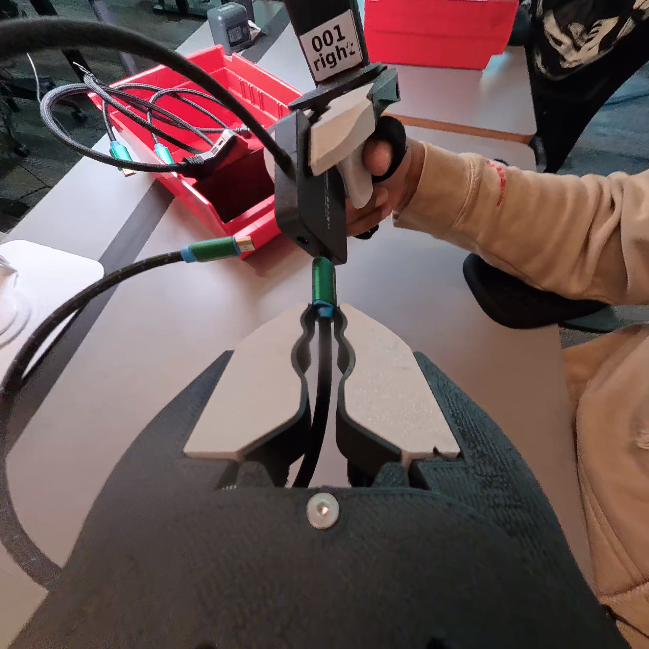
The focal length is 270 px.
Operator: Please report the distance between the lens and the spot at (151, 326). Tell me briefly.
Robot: It's about 33 centimeters away.
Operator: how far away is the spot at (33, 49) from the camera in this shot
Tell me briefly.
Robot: Around 5 centimeters.
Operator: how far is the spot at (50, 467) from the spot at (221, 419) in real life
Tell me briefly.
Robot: Straight line: 33 centimeters.
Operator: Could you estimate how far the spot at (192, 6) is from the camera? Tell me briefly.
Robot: It's 238 centimeters away.
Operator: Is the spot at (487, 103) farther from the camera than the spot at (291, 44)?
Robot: nope
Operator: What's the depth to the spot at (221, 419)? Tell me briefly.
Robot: I'd say 7 centimeters.
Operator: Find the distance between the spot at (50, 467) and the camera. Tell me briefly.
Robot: The depth is 27 centimeters.
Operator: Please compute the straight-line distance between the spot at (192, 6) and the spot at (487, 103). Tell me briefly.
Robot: Roughly 332 centimeters in a straight line.
